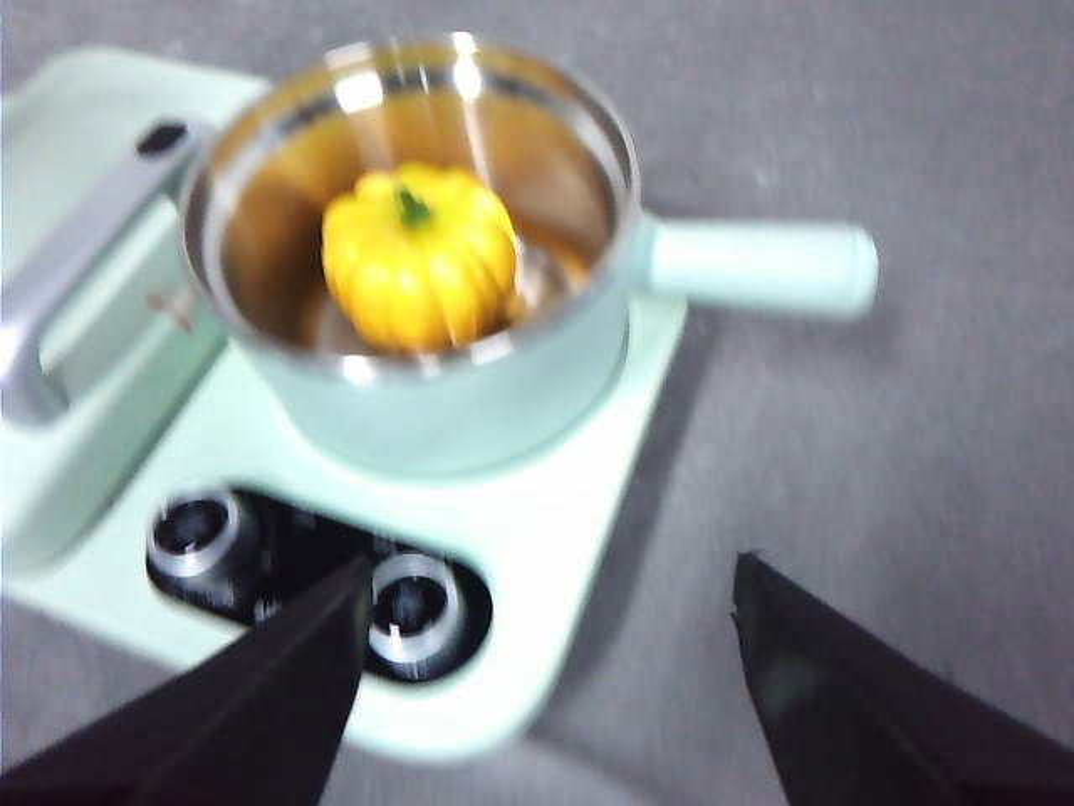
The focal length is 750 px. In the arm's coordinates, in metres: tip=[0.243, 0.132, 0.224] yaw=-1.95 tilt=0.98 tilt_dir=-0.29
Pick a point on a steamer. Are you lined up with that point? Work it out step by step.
Steamer: pixel (422, 405)
Spot straight below the gripper: (615, 780)
Error right in the image ≈ -0.051 m
Error up in the image ≈ 0.090 m
Image right, in the arm's axes = (cos(yaw), sin(yaw)) = (cos(-1.95), sin(-1.95)) = (-0.370, -0.929)
Image up, in the arm's axes = (-sin(yaw), cos(yaw)) = (0.929, -0.370)
Move = error right · image right + error up · image up = -0.051 · (-0.370, -0.929) + 0.090 · (0.929, -0.370) = (0.102, 0.014) m
Goal = tip + move = (0.243, 0.132) + (0.102, 0.014) = (0.345, 0.146) m
Length of the move = √(0.102² + 0.014²) = 0.103 m
Lined up (within 0.02 m)? 0.103 ≥ 0.02, so no
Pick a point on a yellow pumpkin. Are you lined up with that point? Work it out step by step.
Yellow pumpkin: pixel (417, 252)
Spot straight below the gripper: (615, 780)
Error right in the image ≈ -0.063 m
Error up in the image ≈ 0.166 m
Image right, in the arm's axes = (cos(yaw), sin(yaw)) = (cos(-1.95), sin(-1.95)) = (-0.370, -0.929)
Image up, in the arm's axes = (-sin(yaw), cos(yaw)) = (0.929, -0.370)
Move = error right · image right + error up · image up = -0.063 · (-0.370, -0.929) + 0.166 · (0.929, -0.370) = (0.178, -0.003) m
Goal = tip + move = (0.243, 0.132) + (0.178, -0.003) = (0.421, 0.129) m
Length of the move = √(0.178² + (-0.003)²) = 0.178 m
Lined up (within 0.02 m)? 0.178 ≥ 0.02, so no
